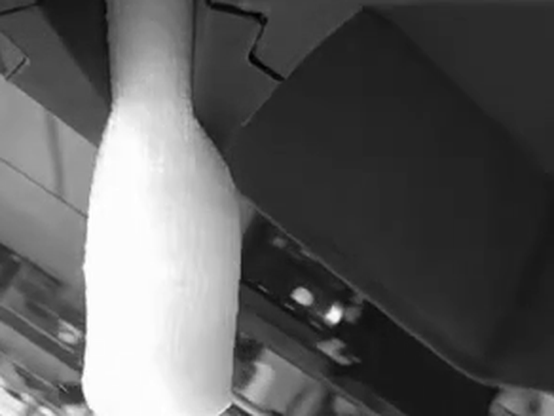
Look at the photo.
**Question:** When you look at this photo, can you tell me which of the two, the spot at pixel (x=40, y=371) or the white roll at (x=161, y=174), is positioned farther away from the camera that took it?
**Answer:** spot at pixel (x=40, y=371)

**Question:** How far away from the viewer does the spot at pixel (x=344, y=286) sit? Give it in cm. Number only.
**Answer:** 253.0

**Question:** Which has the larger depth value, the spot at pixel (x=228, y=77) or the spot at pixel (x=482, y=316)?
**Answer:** spot at pixel (x=482, y=316)

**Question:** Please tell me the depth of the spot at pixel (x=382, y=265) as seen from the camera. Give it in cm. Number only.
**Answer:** 34.3

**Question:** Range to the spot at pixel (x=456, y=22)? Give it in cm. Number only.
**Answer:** 33.7

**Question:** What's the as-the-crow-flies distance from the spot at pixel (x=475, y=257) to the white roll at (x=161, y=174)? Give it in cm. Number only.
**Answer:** 31.1

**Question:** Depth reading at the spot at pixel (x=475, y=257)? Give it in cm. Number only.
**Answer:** 37.0

